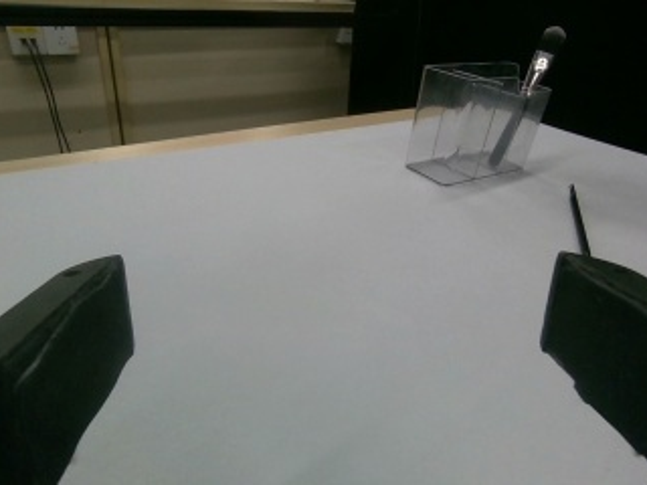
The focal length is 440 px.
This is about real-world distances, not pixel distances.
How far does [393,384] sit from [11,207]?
302mm

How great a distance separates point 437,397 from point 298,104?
68.57 inches

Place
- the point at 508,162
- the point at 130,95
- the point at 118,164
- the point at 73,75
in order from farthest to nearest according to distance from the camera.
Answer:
the point at 130,95 > the point at 73,75 > the point at 508,162 > the point at 118,164

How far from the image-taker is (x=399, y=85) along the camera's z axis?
1384 mm

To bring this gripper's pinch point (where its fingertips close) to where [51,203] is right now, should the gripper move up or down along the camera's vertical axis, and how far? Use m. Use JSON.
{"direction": "up", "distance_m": 0.037}

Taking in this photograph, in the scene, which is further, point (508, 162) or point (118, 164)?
point (508, 162)

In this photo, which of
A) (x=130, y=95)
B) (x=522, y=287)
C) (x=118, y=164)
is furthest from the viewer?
(x=130, y=95)

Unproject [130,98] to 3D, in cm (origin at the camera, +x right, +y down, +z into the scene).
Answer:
(-63.6, -47.6, 139.4)

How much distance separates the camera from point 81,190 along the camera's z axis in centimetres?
34.6

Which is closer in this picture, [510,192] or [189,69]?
[510,192]

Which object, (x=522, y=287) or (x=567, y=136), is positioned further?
(x=567, y=136)

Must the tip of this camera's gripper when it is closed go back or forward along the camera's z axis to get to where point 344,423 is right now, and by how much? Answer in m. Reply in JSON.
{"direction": "forward", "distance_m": 0.080}

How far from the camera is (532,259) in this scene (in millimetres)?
329

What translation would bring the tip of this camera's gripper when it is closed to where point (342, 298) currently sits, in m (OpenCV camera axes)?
(0.009, 0.027, 0.154)

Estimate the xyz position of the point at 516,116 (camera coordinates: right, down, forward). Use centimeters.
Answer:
(18.3, -12.1, 43.0)

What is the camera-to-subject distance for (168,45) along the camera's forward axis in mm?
1396

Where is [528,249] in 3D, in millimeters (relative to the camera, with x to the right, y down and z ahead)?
(155, 5, 342)

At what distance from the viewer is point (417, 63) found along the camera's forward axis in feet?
4.35

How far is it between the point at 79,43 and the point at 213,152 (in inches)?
43.40

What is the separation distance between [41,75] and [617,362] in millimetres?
1499

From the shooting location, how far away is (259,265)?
286mm

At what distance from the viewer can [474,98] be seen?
38.7cm

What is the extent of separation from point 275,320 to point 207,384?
0.06m

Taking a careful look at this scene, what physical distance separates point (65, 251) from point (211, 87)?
55.84 inches

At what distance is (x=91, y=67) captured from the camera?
127.7 cm

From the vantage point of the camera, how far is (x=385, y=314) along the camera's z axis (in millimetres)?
259

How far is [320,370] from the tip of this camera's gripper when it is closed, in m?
0.12
